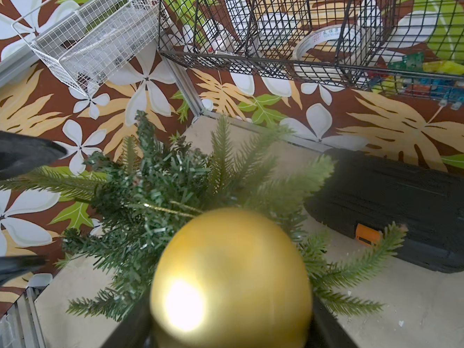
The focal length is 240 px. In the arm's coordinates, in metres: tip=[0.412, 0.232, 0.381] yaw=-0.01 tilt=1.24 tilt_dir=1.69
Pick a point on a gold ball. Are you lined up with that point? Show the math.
Gold ball: at (231, 290)
Spot straight below the gripper: (228, 298)
Error right in the image ≈ 0.012 m
Error up in the image ≈ -0.007 m, after correcting for the viewing angle (in raw pixels, the point is above the landing spot)
Image right, in the arm's axes = (cos(yaw), sin(yaw)) = (cos(-0.01), sin(-0.01)) = (1.000, -0.010)
Image up, in the arm's axes = (-sin(yaw), cos(yaw)) = (0.010, 1.000)
Move = error right × image right + error up × image up = 0.012 × (1.000, -0.010) + (-0.007) × (0.010, 1.000) = (0.012, -0.007) m
Goal = tip + move = (0.412, 0.232) + (0.012, -0.007) = (0.424, 0.225) m
Distance to move = √(0.012² + (-0.007)²) = 0.014 m
Lined up (within 0.02 m)? 0.014 < 0.02, so yes
